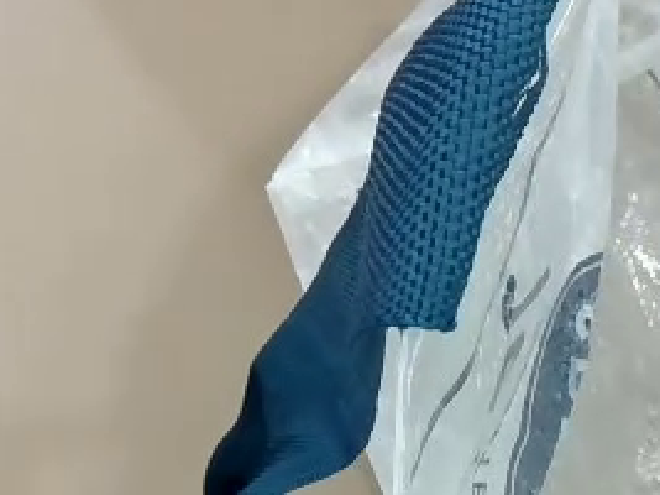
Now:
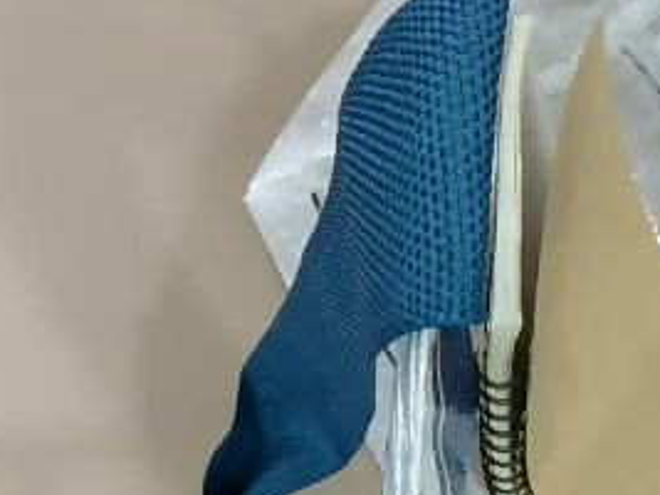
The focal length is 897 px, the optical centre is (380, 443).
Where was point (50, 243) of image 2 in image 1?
[93, 218]
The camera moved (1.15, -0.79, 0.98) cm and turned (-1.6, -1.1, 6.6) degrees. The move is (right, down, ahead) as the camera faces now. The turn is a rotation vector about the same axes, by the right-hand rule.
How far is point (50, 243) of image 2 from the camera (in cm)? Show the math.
In image 1: (93, 218)
Lens distortion: too large to triangulate
Estimated depth ≈ 35.0 cm
